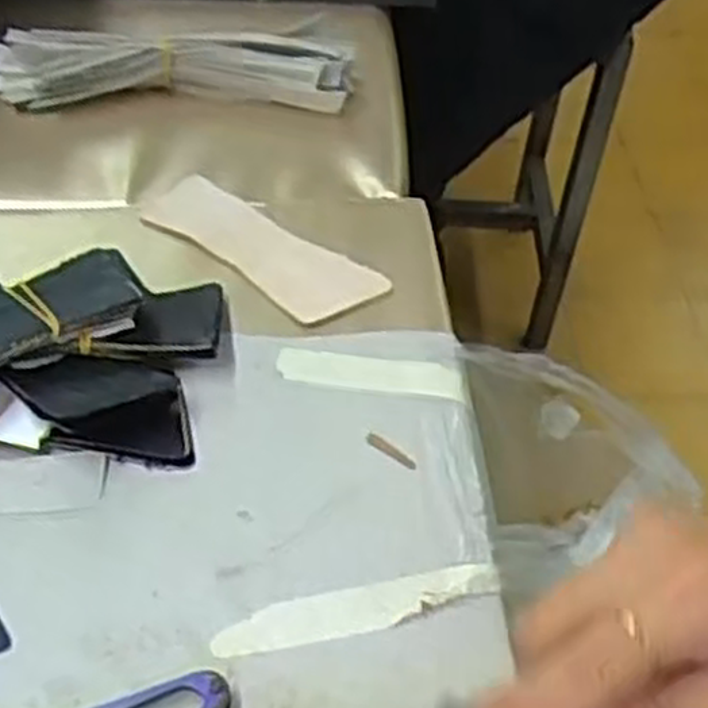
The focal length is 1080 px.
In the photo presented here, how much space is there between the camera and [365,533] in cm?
43.8

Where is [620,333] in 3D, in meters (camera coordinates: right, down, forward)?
(0.394, -0.031, 1.605)

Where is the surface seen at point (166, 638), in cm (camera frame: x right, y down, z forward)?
(-7.0, 10.7, 40.4)

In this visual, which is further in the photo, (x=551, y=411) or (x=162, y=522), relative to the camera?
(x=551, y=411)

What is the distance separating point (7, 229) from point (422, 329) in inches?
8.66

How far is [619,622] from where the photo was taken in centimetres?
28.5

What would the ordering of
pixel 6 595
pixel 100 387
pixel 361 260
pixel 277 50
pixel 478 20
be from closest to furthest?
pixel 6 595 → pixel 100 387 → pixel 361 260 → pixel 277 50 → pixel 478 20

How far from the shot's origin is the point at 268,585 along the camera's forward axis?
1.380 feet

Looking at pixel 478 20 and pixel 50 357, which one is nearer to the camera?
pixel 50 357

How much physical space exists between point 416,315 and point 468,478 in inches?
3.91

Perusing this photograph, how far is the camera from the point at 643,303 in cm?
163.7

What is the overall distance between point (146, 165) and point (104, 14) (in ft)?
0.57

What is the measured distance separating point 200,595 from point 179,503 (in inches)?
1.73

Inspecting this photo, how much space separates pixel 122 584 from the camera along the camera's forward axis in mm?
416

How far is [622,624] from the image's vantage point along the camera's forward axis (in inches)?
11.18

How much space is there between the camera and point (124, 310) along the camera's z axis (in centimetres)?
47.9

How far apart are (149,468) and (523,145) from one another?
108.7cm

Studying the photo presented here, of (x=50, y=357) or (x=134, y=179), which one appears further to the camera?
(x=134, y=179)

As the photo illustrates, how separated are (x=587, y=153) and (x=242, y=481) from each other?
0.95m

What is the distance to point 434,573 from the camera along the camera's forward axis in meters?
0.43

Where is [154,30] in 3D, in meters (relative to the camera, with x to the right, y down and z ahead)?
(-0.129, -0.209, 0.706)

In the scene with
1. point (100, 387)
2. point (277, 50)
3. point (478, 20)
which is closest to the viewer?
point (100, 387)

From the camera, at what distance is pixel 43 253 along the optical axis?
545 millimetres
